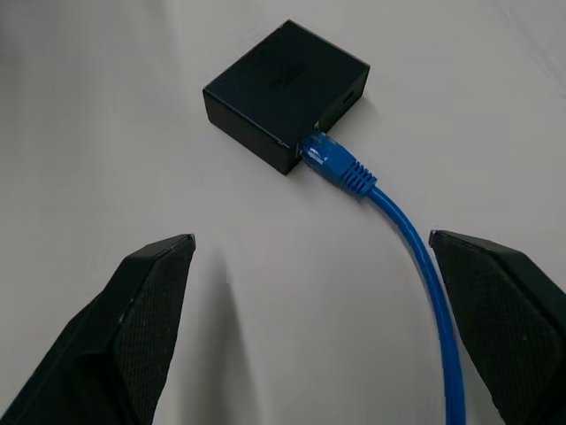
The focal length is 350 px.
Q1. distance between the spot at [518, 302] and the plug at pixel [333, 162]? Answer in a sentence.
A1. As the crow flies, the spot at [518, 302] to the plug at pixel [333, 162] is 7.6 centimetres.

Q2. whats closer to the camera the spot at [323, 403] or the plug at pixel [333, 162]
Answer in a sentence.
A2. The nearer to the camera, of the spot at [323, 403] and the plug at pixel [333, 162], is the spot at [323, 403].

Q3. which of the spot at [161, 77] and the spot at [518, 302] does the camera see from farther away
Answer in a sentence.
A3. Between the spot at [161, 77] and the spot at [518, 302], the object deeper in the scene is the spot at [161, 77].

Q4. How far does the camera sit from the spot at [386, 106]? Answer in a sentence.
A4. Looking through the camera, the spot at [386, 106] is about 15.1 centimetres away.

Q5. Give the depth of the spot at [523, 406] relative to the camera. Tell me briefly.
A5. The spot at [523, 406] is at a depth of 6.3 centimetres.

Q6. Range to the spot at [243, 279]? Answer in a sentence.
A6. Looking through the camera, the spot at [243, 279] is about 11.9 centimetres away.

